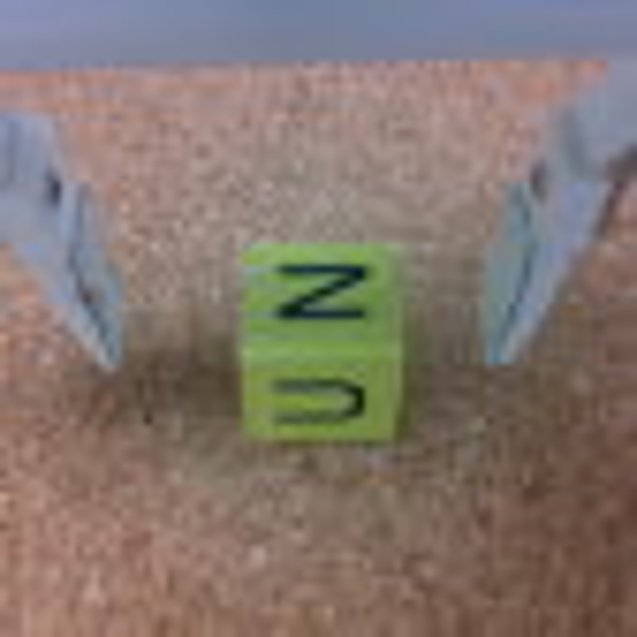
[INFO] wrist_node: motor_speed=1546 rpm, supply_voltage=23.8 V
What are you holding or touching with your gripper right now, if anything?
Nothing
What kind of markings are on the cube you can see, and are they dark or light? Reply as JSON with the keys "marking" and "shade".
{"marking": "letters", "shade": "dark"}
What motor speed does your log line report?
The log line reports a motor speed of 1546 rpm.
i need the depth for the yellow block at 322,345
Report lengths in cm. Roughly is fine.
16 centimeters
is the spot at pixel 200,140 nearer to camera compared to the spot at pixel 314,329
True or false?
false
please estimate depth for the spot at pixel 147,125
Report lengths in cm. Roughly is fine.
27 centimeters
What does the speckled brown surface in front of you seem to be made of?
Cork, by the look of it
